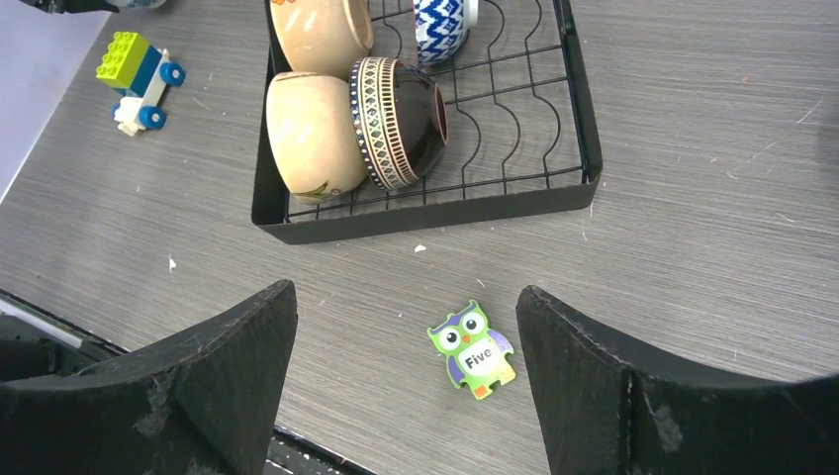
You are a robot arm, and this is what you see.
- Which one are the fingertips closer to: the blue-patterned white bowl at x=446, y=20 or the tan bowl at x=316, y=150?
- the tan bowl
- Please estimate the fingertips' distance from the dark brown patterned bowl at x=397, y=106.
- 0.205m
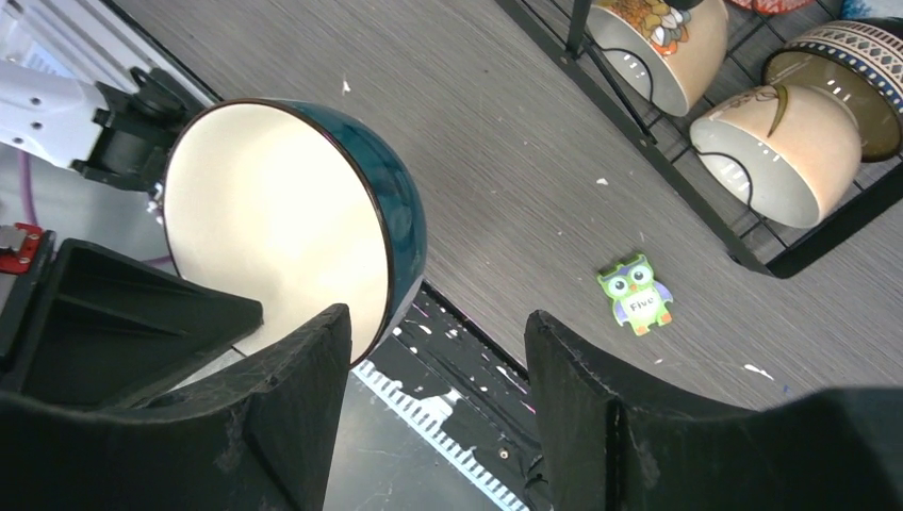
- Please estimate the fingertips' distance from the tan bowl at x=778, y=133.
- 0.288m
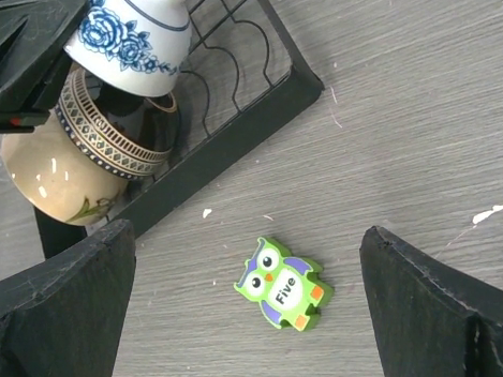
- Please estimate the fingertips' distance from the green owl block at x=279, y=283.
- 0.213m
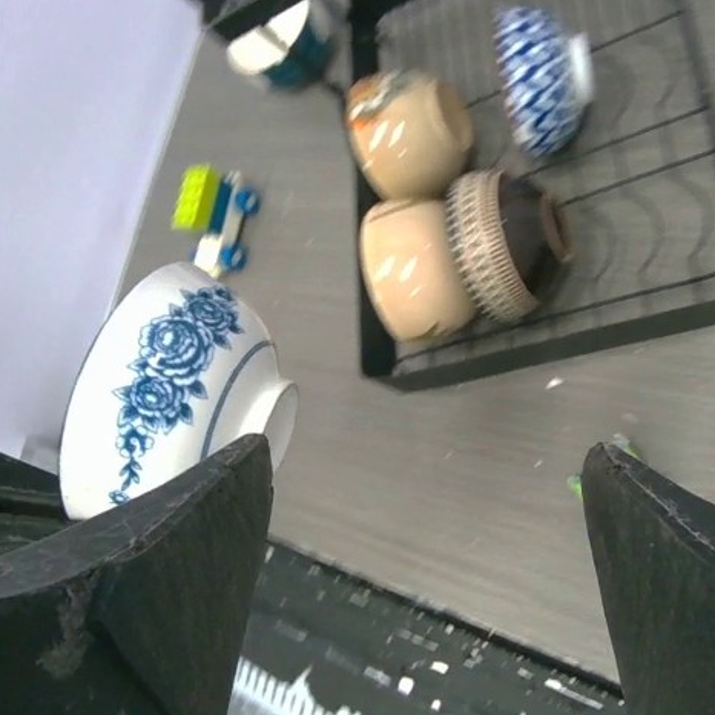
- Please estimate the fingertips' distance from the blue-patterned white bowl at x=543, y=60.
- 0.388m
